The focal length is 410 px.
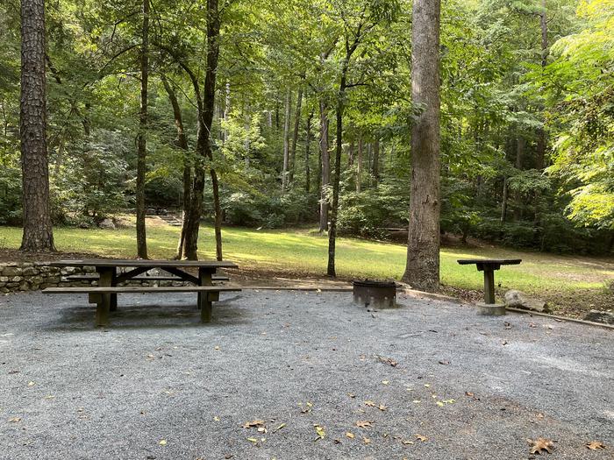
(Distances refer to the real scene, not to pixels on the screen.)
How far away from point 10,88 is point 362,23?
7.49 metres

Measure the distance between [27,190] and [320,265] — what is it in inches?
291

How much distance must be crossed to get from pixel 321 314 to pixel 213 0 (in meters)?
7.01

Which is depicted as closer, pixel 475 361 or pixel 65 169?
pixel 475 361

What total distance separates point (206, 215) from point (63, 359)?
73.2 feet

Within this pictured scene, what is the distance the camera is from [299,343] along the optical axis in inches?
159

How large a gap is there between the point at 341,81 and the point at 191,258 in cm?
515

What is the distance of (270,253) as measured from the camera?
13938mm

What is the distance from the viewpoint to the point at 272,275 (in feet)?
30.1

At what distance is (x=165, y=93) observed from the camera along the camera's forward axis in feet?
39.4

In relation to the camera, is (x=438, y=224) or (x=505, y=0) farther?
(x=505, y=0)

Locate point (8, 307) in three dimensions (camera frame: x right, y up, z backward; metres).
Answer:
(-3.70, -0.97, -5.06)

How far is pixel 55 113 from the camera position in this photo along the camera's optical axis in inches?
323

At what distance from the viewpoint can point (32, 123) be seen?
7000 mm

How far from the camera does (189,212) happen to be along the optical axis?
991 centimetres

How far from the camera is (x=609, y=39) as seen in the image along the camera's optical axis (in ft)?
22.4

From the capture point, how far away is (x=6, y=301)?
539cm

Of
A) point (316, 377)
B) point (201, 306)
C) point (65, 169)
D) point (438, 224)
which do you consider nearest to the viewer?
point (316, 377)

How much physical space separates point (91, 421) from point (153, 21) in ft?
28.9

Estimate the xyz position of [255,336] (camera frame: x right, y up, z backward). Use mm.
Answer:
(-529, -1094, -4211)

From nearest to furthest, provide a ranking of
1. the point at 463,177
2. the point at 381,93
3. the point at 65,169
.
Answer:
the point at 381,93
the point at 65,169
the point at 463,177

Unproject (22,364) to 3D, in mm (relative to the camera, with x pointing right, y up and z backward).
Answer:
(-2191, -1040, -3145)

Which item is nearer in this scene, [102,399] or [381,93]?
[102,399]
